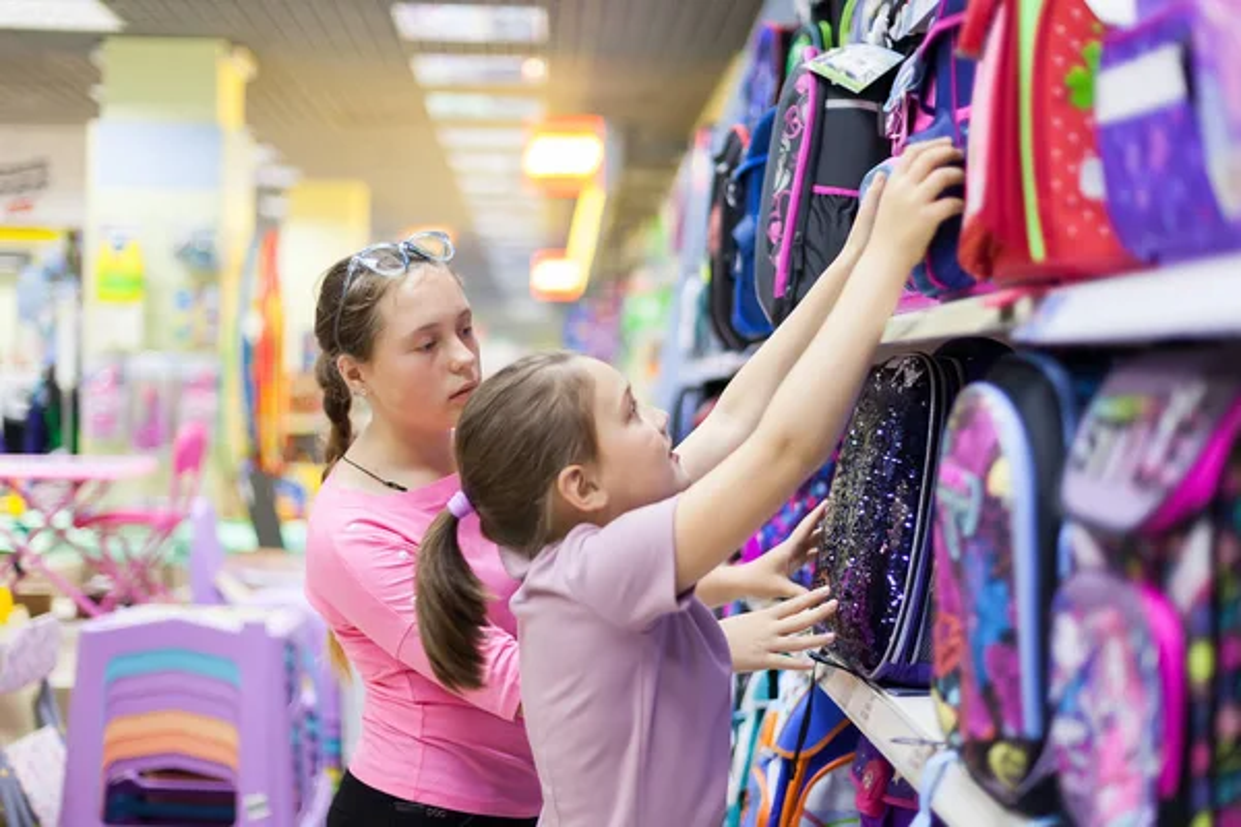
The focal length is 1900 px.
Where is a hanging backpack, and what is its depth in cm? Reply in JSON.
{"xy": [1002, 569], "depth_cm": 159.3}
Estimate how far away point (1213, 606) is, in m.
1.415
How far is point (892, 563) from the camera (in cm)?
200.3
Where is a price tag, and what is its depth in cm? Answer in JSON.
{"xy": [855, 65], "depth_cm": 219.7}
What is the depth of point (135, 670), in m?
3.281
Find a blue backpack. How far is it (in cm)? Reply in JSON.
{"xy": [749, 232], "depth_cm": 273.1}
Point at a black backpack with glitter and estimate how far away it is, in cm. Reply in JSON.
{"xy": [890, 513], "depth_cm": 202.4}
